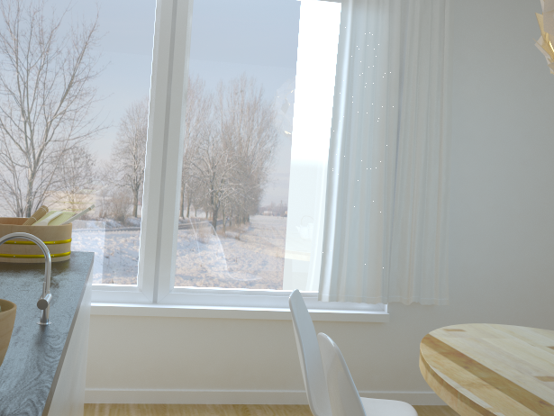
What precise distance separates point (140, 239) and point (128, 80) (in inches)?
35.6

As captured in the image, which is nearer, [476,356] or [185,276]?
[476,356]

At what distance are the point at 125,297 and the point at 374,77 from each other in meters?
1.90

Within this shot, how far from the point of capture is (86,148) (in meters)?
4.49

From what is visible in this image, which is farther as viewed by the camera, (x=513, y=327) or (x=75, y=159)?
(x=75, y=159)

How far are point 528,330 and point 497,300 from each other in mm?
1458

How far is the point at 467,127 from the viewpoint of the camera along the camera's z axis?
4.81 metres

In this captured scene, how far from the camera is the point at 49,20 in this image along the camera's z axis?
4.40m

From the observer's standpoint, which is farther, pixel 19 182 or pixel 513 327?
pixel 19 182

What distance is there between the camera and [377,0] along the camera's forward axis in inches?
180

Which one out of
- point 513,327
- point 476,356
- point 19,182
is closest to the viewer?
point 476,356

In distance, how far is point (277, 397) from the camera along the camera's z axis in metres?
4.68

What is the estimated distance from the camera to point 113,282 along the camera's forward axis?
4565mm

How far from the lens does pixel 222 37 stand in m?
4.59

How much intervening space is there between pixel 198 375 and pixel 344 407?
100 inches

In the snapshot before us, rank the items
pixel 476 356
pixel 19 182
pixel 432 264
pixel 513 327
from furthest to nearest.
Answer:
pixel 432 264
pixel 19 182
pixel 513 327
pixel 476 356

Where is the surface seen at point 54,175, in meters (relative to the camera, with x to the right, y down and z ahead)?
(-1.24, -0.19, 4.47)

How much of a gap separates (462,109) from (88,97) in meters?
2.21

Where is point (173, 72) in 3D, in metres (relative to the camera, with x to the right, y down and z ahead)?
(-0.59, -0.77, 4.52)

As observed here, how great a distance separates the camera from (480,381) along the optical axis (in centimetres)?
256

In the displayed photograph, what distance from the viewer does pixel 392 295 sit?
185 inches

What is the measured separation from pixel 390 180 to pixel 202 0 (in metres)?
1.51

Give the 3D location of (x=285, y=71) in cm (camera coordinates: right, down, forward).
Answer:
(5, -81, 467)
